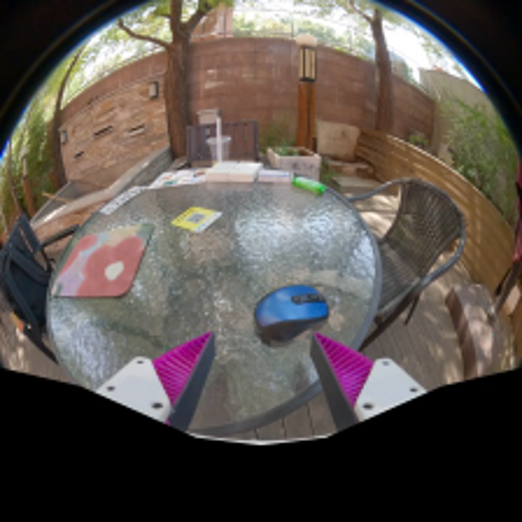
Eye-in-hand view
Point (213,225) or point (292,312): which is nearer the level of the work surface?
point (213,225)
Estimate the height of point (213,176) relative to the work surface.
roughly 2.1 centimetres
